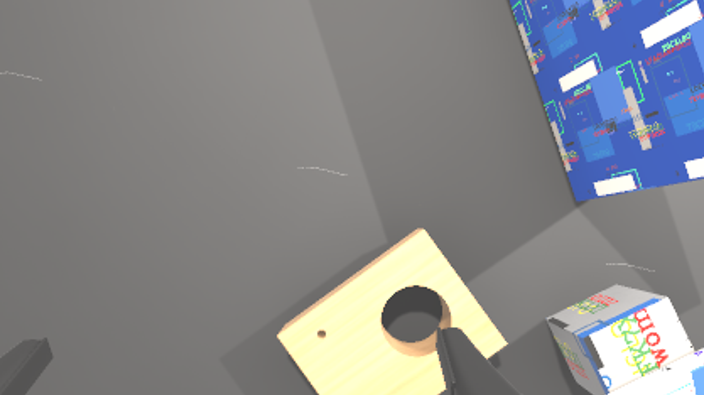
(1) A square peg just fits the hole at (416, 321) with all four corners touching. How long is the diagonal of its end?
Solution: 3.5cm.
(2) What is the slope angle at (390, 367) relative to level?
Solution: 0 degrees.
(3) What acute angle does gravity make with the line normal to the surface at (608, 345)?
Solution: 0 degrees.
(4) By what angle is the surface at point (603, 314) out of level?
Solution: 90 degrees.
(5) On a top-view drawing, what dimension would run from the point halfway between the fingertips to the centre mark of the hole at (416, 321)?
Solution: 6.1cm.
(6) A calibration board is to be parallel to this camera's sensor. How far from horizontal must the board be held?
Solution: 3 degrees.
